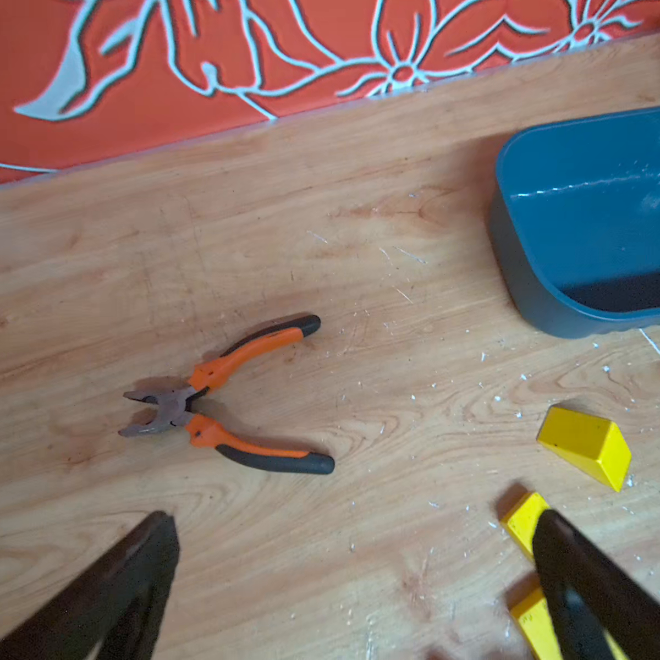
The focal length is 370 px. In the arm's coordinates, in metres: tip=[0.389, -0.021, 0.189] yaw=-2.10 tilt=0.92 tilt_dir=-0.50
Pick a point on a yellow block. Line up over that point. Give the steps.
Yellow block: pixel (587, 443)
Going straight down, the gripper lands at: (362, 518)
Gap right in the picture ~ 0.149 m
Gap up in the picture ~ 0.041 m
Picture right, in the arm's axes = (cos(yaw), sin(yaw)) = (cos(-2.10), sin(-2.10)) = (-0.505, -0.863)
Picture up, in the arm's axes = (-sin(yaw), cos(yaw)) = (0.863, -0.505)
Move = gap right * picture right + gap up * picture up = 0.149 * (-0.505, -0.863) + 0.041 * (0.863, -0.505) = (-0.040, -0.149) m
New position = tip + move = (0.389, -0.021) + (-0.040, -0.149) = (0.349, -0.170) m
Length of the move = sqrt((-0.040)**2 + (-0.149)**2) = 0.154 m
Lined up before moving (within 0.02 m)? 0.154 >= 0.02, so no
